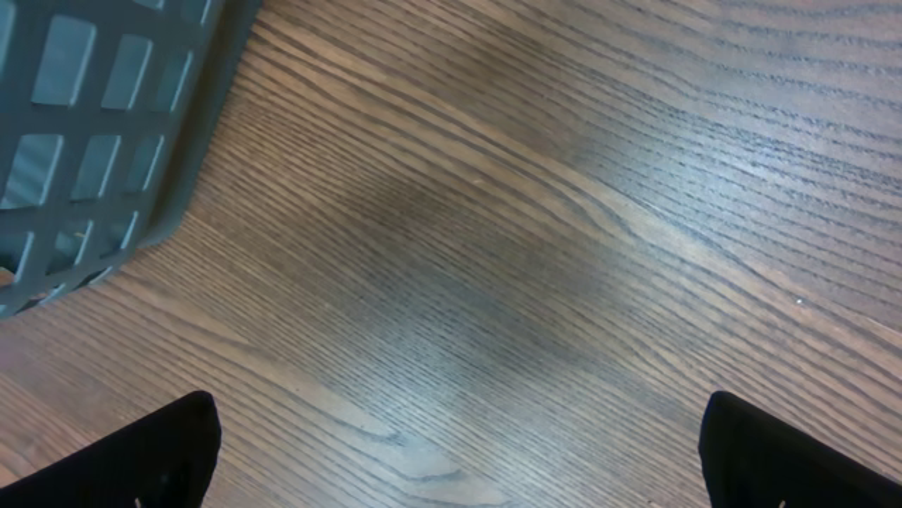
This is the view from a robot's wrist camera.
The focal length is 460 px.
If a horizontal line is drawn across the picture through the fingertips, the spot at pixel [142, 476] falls below it.
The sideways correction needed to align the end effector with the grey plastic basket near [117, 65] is 5in to the left.
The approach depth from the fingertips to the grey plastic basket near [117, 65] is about 4in.
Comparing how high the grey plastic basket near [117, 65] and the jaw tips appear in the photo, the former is higher.
